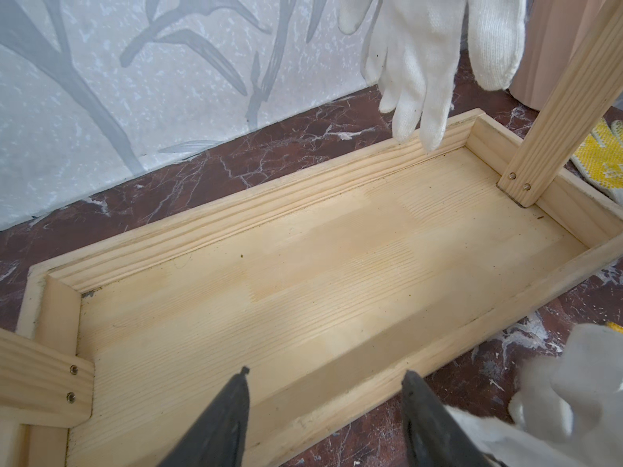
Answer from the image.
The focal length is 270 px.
[request] is the glove at x=418, y=61 on the gripper's right side
Answer yes or no.
[reply] Yes
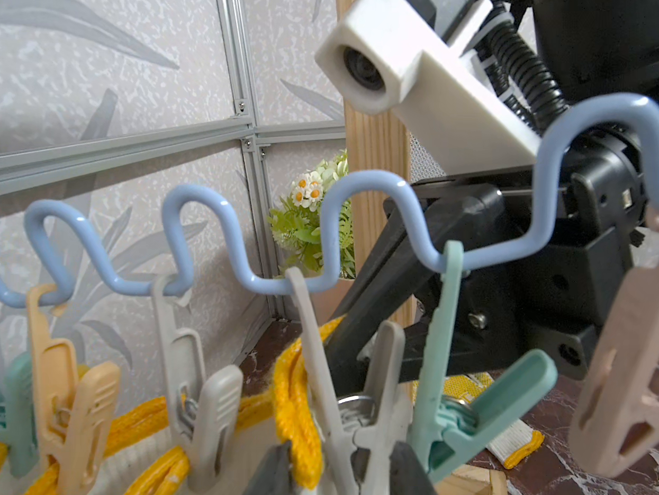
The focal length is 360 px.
[request] is the mint clip at x=465, y=411 on the gripper's right side
Answer yes or no.
[reply] Yes
